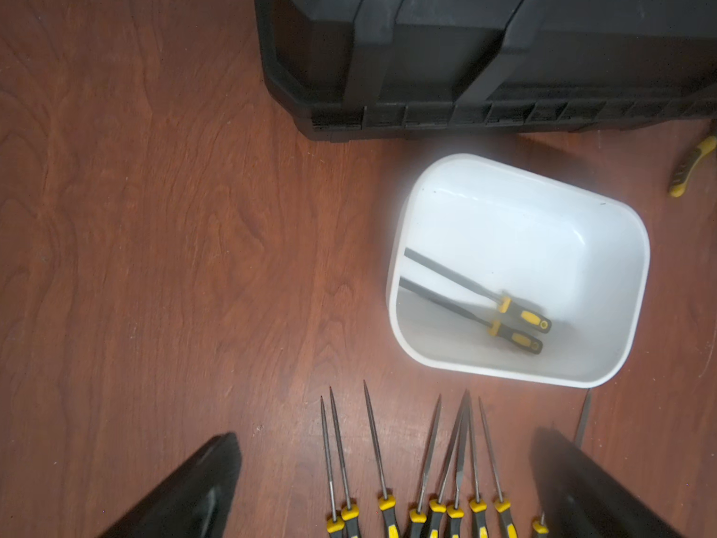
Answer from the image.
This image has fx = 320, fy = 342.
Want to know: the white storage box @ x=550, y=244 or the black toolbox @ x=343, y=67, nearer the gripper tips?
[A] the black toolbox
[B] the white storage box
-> [A]
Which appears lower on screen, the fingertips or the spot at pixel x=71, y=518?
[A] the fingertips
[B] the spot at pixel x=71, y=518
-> [B]
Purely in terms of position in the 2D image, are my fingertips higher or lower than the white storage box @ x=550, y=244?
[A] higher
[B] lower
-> [B]
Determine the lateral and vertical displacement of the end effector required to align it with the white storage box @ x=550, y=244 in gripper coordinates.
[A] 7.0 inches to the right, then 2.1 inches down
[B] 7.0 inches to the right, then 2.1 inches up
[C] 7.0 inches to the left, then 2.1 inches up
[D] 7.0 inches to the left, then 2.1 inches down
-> [A]
